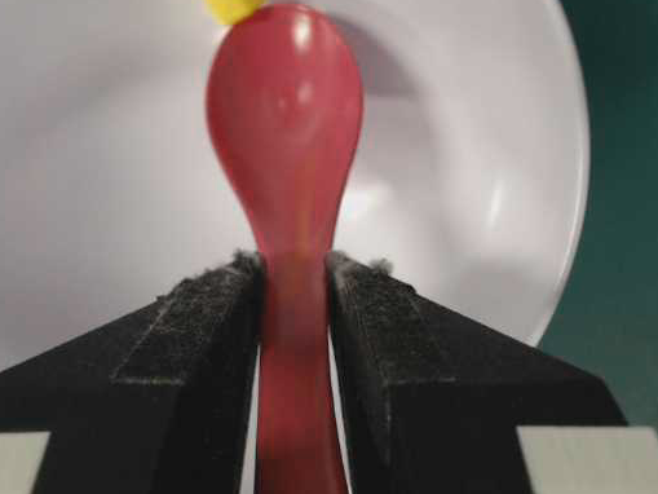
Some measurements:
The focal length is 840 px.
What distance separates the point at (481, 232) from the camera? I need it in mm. About 204 mm
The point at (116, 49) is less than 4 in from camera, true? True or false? False
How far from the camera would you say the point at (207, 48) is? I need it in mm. About 224 mm
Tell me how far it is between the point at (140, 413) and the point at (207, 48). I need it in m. About 0.162 m
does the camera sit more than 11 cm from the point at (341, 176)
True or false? True
